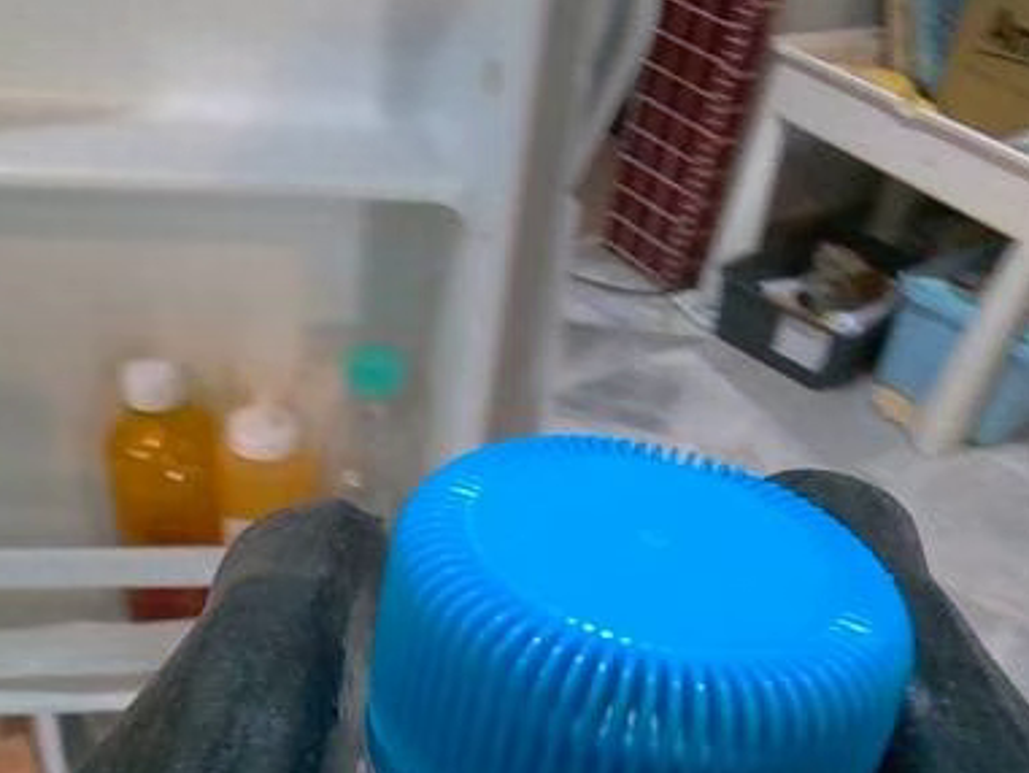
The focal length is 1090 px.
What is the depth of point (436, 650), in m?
0.063
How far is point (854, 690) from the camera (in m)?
0.060
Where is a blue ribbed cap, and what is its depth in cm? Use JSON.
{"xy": [644, 660], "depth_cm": 5.9}
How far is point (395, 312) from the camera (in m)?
0.589
